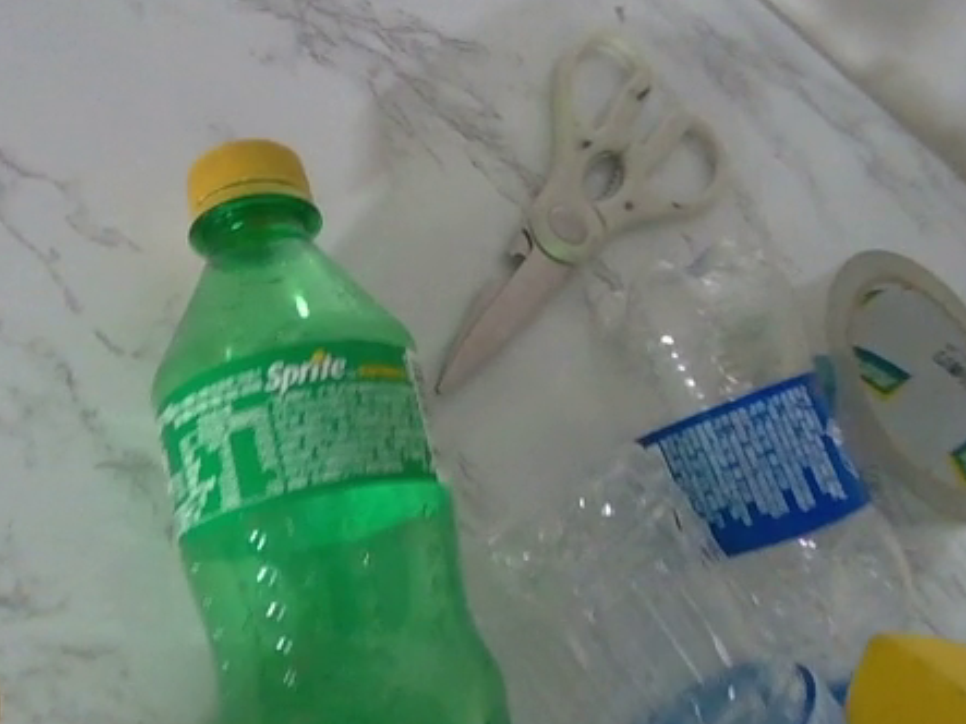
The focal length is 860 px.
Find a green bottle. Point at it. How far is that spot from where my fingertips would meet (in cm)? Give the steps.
Where the fingertips would meet: at (420, 674), depth ≈ 9.5 cm
Green bottle: at (363, 696), depth ≈ 15.9 cm
Ahead = object depth - fingertip depth = 15.9 - 9.5 = 6.4 cm
Right of the fingertips ≈ -1.0 cm
Down from the fingertips ≈ 2.4 cm
Total distance = √(ahead² + right² + down²) = √(6.4² + (-1.0)² + 2.4²) = 6.9 cm
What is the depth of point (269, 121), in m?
0.264
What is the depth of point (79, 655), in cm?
18.9
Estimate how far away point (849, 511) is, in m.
0.234
